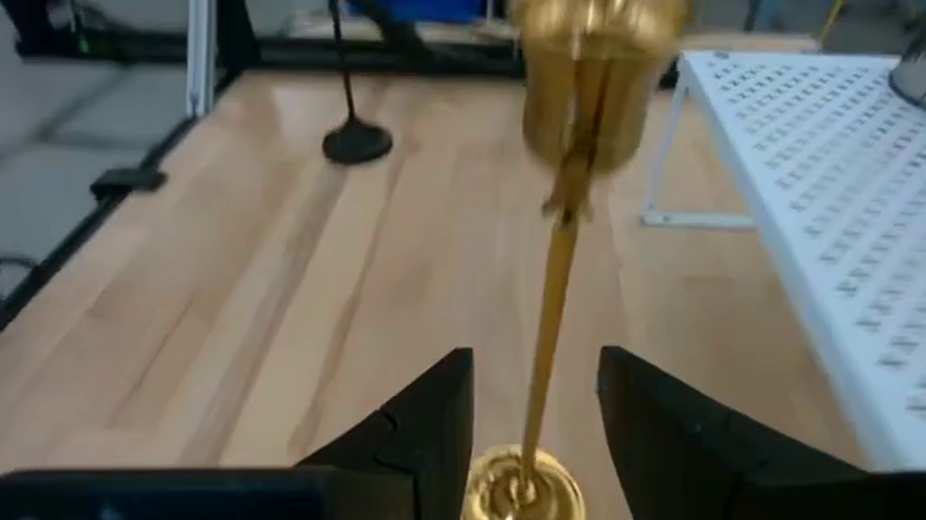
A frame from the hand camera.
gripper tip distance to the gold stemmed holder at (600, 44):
6.4 centimeters.
